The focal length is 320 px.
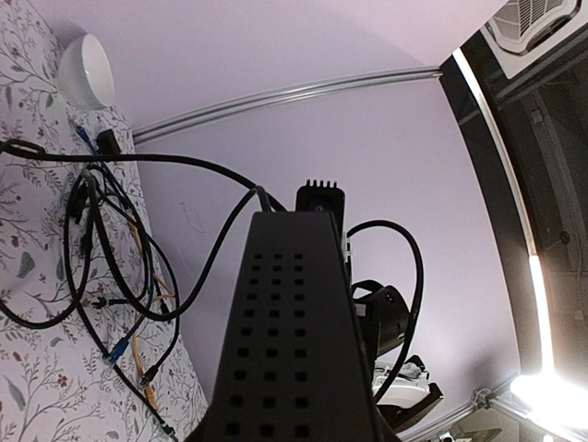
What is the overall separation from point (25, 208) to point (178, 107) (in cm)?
54.6

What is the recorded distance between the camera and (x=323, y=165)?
2.649 feet

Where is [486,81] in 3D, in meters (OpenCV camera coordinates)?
(1.470, -1.049, 1.924)

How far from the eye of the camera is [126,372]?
1.147ft

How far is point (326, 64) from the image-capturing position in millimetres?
720

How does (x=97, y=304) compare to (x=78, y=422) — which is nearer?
(x=78, y=422)

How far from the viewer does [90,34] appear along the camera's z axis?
33.0cm

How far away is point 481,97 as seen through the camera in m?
1.834

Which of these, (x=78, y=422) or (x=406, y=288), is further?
(x=406, y=288)

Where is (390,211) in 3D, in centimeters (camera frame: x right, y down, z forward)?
(26.1, -2.6, 81.9)

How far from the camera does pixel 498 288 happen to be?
2.749ft

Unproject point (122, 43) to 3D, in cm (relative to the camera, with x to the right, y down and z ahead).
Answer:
(-29.1, -29.9, 42.0)

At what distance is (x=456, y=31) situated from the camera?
657 mm

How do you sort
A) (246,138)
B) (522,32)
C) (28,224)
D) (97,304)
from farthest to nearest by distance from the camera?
(522,32), (246,138), (97,304), (28,224)

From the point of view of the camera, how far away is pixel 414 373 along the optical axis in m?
0.420

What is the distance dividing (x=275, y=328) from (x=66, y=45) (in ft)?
1.824

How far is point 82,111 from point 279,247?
512 mm

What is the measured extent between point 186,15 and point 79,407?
1.825 ft

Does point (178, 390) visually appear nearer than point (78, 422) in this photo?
No

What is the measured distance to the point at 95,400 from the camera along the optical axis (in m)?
0.255

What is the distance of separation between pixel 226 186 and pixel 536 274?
2106 mm

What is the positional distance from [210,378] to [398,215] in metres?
0.641

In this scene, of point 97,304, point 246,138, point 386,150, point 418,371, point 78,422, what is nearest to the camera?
point 78,422
